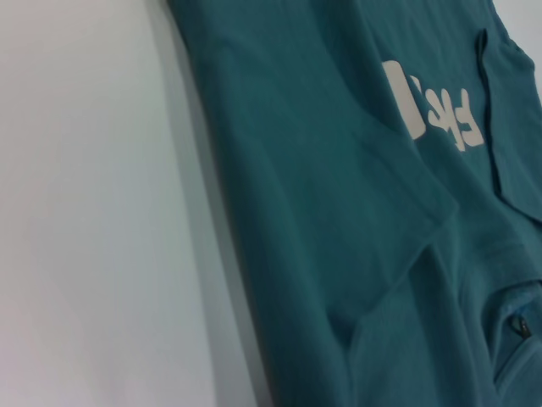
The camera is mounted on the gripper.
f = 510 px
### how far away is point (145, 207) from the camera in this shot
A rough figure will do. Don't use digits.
Eighteen centimetres.

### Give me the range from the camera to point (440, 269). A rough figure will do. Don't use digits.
Twenty-four centimetres.

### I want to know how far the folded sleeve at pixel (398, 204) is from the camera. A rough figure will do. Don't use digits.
Twenty-four centimetres.

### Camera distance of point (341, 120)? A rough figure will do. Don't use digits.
Twenty-five centimetres.

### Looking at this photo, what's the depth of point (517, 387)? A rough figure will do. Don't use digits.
Twenty-seven centimetres.

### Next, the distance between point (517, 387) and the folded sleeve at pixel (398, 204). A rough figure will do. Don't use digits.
Twelve centimetres.

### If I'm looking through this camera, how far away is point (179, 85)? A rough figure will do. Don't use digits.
Twenty-one centimetres.

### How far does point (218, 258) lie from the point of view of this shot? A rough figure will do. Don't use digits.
Nineteen centimetres.

